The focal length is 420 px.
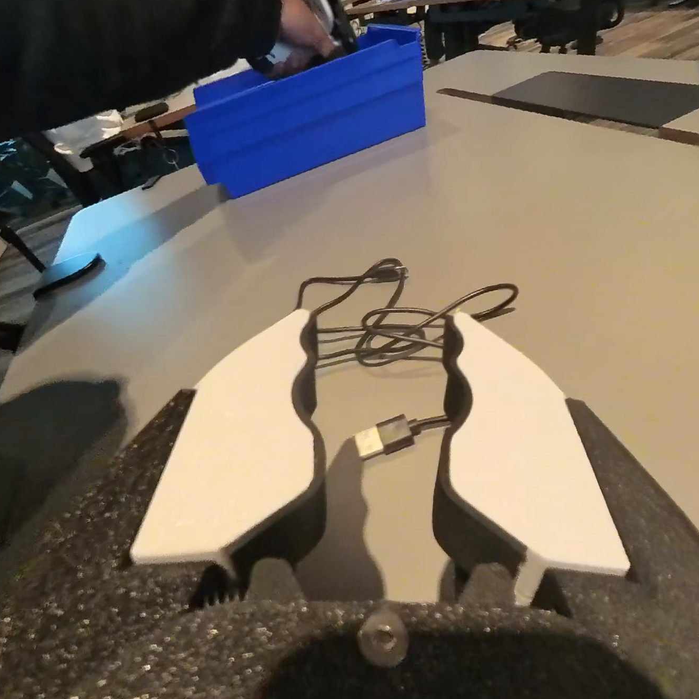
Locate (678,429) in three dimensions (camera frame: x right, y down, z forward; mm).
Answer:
(138, 33, 168)

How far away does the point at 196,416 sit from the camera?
86mm

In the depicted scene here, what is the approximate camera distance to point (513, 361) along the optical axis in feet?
0.32

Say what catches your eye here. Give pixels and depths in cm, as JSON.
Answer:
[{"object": "black USB plug", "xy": [381, 438], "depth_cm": 20.7}, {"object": "blue bin", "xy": [313, 121], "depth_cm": 49.7}, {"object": "grey table", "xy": [641, 329], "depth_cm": 20.9}, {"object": "dark mat", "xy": [614, 99], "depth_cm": 42.5}]

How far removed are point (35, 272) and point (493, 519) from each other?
365.0 centimetres

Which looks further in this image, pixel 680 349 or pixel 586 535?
pixel 680 349

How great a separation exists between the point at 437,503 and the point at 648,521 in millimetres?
33

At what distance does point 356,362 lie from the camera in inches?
10.14

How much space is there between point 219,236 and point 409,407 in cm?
33.3

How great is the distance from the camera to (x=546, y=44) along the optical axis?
7.934ft

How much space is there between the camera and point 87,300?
440 mm

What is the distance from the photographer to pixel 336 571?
0.17 m

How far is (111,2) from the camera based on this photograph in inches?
13.67

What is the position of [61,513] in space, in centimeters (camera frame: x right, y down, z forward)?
(-14.7, 8.4, 23.3)

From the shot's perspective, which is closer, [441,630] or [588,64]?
[441,630]

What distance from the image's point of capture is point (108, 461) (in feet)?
0.86

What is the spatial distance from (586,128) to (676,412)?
344mm

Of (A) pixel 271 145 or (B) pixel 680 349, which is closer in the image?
(B) pixel 680 349
